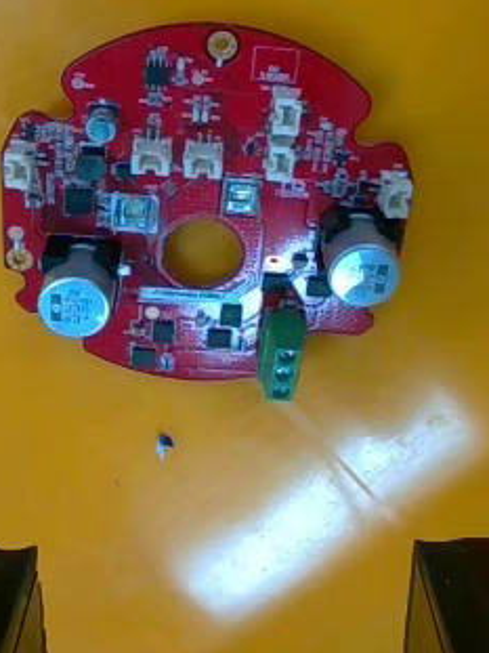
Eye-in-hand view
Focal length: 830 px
- depth to the surface at [87, 591] (inches): 9.6
- camera range to the surface at [171, 9] (inches): 6.8
- the circuit board near [204, 202] distance from lens (inches): 7.2
- range to the surface at [120, 114] (inches): 6.6
- range to the surface at [47, 34] (inches): 6.8
- the surface at [275, 355] depth estimate (inches): 7.5
